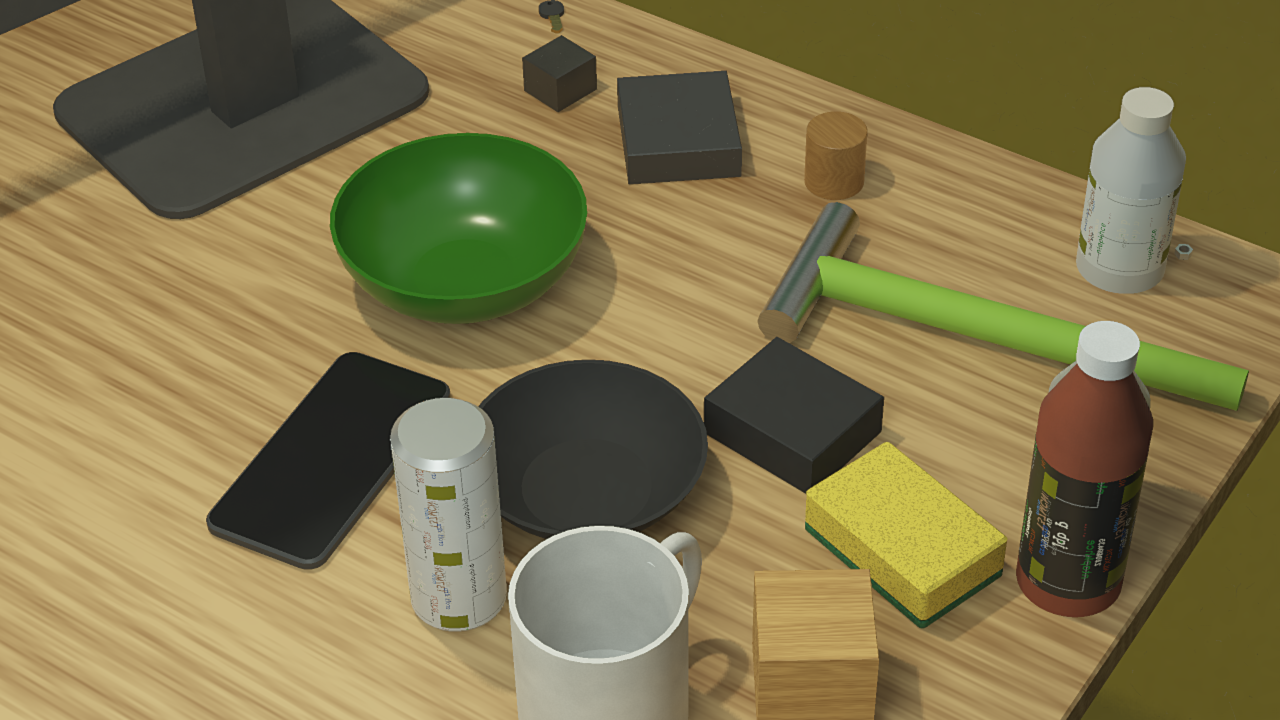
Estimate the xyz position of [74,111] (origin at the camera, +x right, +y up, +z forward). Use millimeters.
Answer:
(-386, 170, 1603)

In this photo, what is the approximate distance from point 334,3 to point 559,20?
163 mm

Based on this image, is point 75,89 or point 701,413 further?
point 75,89

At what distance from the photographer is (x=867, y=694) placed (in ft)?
3.956

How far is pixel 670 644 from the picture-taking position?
1154 mm

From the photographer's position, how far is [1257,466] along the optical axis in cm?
261.7

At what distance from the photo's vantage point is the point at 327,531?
1.324 metres

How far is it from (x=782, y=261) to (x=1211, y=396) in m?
0.283

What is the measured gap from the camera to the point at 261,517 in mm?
1332

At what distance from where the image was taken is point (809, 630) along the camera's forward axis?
3.936 ft

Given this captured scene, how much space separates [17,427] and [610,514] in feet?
1.189

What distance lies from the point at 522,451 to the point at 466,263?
17.6 cm

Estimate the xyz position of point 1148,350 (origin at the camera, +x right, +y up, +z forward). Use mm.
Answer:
(302, 6, 1396)

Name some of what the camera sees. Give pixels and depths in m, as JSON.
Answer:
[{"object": "bowl", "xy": [459, 226], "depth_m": 1.517}, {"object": "box", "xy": [793, 415], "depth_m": 1.353}]

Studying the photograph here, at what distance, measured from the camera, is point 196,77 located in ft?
5.345

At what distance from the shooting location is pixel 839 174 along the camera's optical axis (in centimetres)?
152.4

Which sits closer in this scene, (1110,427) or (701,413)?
(1110,427)

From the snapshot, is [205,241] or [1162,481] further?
[205,241]
